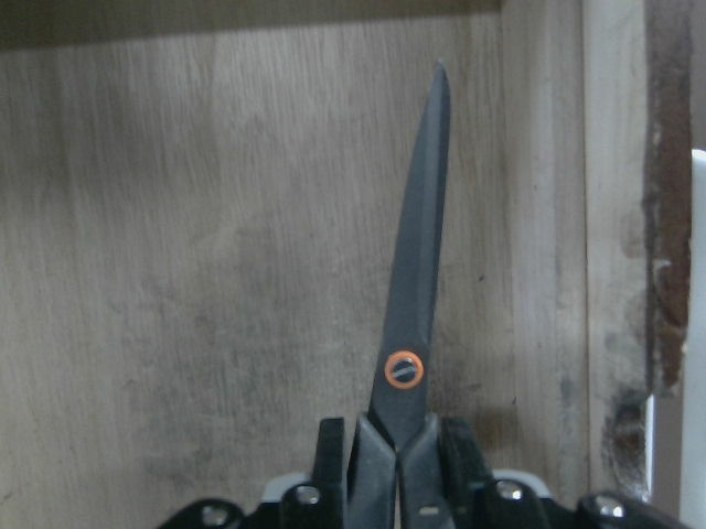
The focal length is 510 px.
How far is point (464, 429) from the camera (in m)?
0.148
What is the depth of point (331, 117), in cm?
17.6
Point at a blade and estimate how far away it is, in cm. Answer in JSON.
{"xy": [398, 401], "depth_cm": 14.0}
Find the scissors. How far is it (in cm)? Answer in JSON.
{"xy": [417, 463], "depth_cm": 13.9}
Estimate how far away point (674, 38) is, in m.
0.115
